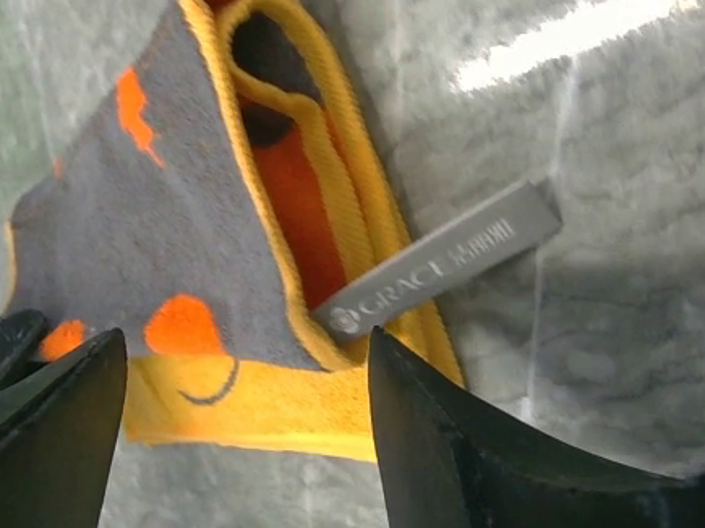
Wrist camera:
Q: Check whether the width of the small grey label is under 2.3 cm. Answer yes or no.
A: yes
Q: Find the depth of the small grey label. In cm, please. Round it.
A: 13 cm
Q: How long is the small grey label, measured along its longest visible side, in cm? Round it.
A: 6 cm
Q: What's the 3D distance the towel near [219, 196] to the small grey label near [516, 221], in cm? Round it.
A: 8 cm
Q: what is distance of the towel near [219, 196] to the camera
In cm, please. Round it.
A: 18 cm
